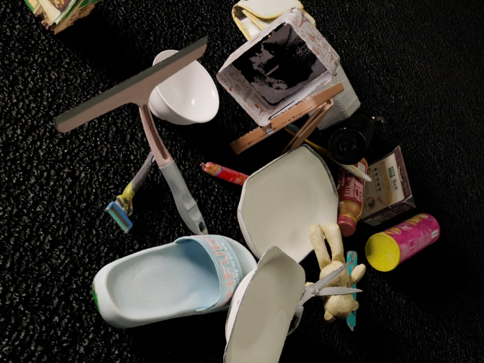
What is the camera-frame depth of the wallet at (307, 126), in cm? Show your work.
Edge pixels: (330, 99), (286, 153)
Actual span parallel to the image plane ≈ 12.0 cm
Span in pixels = sqrt((330 - 286)^2 + (153 - 99)^2) = 70 px
Focal length ≈ 600 px
Distance = focal length * actual span / span in pixels = 600 * 12.0 / 70 = 102.9 cm
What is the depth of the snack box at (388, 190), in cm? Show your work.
Edge pixels: (396, 147), (396, 216)
Actual span parallel to the image plane ≈ 13.5 cm
Span in pixels = 216 - 147 = 69 px
Distance = focal length * actual span / span in pixels = 600 * 13.5 / 69 = 117.4 cm
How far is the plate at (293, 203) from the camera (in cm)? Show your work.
Edge pixels: (298, 146), (298, 262)
Actual span parallel to the image plane ≈ 18.6 cm
Span in pixels = 262 - 146 = 116 px
Distance = focal length * actual span / span in pixels = 600 * 18.6 / 116 = 96.2 cm
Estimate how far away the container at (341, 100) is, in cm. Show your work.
Edge pixels: (337, 66), (358, 108)
Actual span parallel to the image plane ≈ 9.4 cm
Span in pixels = sqrt((358 - 337)^2 + (108 - 66)^2) = 47 px
Distance = focal length * actual span / span in pixels = 600 * 9.4 / 47 = 120.0 cm
